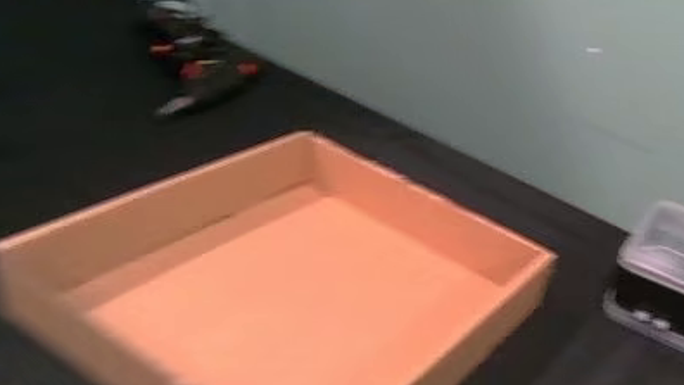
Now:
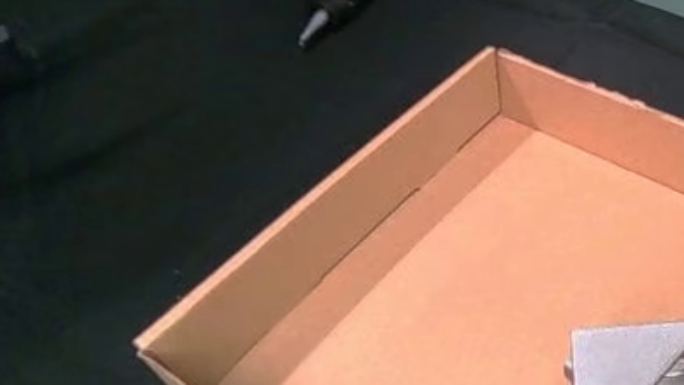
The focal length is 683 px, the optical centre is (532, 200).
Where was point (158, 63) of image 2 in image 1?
[37, 109]
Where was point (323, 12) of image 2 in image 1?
[186, 98]
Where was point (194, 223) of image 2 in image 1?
[47, 212]
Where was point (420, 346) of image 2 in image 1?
[209, 301]
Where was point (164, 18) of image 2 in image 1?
[49, 81]
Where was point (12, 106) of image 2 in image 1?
out of view
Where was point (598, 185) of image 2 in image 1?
[364, 232]
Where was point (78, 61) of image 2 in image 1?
out of view
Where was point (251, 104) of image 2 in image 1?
[111, 147]
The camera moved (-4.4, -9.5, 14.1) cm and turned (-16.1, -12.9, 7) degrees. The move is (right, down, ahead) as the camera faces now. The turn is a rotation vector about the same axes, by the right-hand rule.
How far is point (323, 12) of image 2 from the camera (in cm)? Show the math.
In image 1: (186, 98)
Lens distortion: small
With the camera's turn undone = (186, 98) rotated by (16.1, 12.9, -7) degrees = (324, -59)
Parallax in y = -59 - 12 = -71 px
Pixels from centre = -59 - 200 = -259 px
Depth = (focal length * move down - pixels from centre * move ahead) / parallax = (683 * (-9.5) - (-259) * 14.1) / (-71) = (-6488.5 - (-3651.9)) / (-71) = -2836.6 / (-71) = 40.0 cm
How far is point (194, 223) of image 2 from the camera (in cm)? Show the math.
In image 1: (47, 212)
Lens distortion: small
With the camera's turn undone = (47, 212) rotated by (16.1, 12.9, -7) degrees = (235, 71)
Parallax in y = 71 - 223 = -152 px
Pixels from centre = 71 - 200 = -129 px
Depth = (focal length * move down - pixels from centre * move ahead) / parallax = (683 * (-9.5) - (-129) * 14.1) / (-152) = (-6488.5 - (-1818.9)) / (-152) = -4669.6 / (-152) = 30.7 cm
